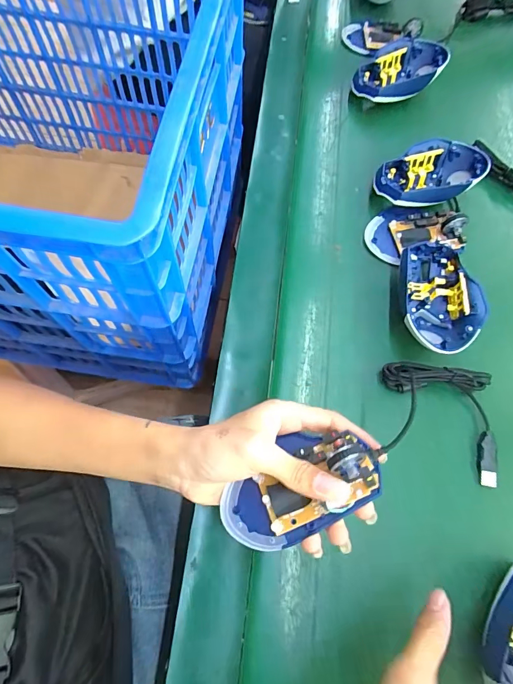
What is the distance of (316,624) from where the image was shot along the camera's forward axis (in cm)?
29.7

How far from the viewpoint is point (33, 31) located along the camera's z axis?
57.8 centimetres

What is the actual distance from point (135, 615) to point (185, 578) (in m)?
0.09

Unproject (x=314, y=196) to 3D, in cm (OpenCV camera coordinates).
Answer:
(6.7, -16.7, 44.2)

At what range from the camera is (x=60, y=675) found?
29.2 cm

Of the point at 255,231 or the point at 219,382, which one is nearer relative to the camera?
the point at 219,382

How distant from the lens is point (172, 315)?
399 millimetres

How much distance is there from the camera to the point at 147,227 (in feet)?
0.83

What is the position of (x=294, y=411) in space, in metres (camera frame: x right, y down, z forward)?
(0.029, 0.053, 0.296)

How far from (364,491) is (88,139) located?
2.598 ft

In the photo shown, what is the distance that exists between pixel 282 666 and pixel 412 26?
740 mm

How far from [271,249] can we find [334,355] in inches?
5.24

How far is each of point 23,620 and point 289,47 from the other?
0.70m

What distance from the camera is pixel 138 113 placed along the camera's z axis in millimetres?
679

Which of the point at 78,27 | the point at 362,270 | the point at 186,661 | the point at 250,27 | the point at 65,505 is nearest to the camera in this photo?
the point at 186,661

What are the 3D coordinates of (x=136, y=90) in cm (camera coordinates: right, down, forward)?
(-20.0, -41.8, 64.0)

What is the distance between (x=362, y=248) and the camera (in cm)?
42.2

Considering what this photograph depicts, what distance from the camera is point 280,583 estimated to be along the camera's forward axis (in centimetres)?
30.4

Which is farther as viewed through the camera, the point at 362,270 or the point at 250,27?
the point at 250,27

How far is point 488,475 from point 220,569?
243 millimetres

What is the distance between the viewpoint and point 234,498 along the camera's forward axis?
0.28 m

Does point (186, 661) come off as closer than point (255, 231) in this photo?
Yes

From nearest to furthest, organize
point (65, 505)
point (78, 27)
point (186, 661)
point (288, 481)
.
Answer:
point (288, 481) < point (186, 661) < point (65, 505) < point (78, 27)
